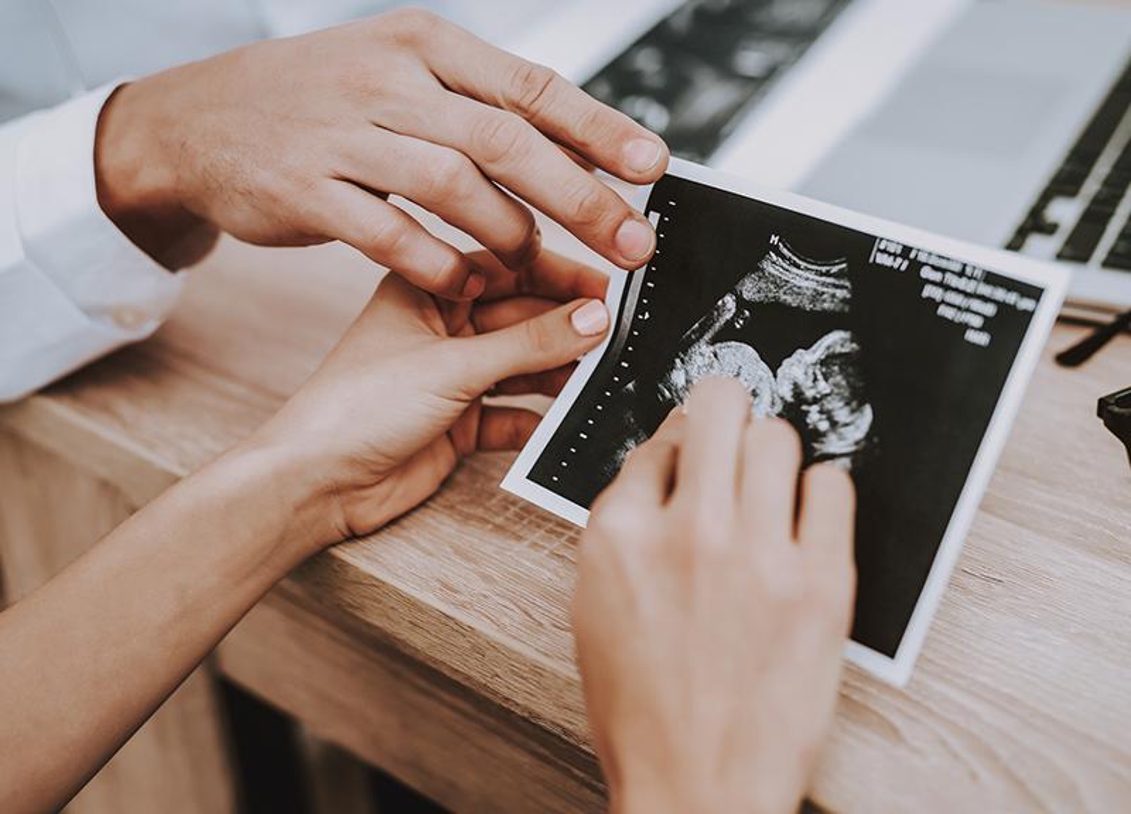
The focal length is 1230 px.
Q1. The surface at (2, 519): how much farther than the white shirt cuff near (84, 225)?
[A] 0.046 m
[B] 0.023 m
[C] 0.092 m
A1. C

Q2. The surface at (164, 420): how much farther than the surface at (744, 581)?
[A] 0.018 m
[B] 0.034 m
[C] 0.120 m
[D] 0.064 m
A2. C

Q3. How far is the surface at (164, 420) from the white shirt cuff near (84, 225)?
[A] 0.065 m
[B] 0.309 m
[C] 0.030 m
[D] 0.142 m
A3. A

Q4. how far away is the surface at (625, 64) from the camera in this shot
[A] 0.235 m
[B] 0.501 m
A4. B

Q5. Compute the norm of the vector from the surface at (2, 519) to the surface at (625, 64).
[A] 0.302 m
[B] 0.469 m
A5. A

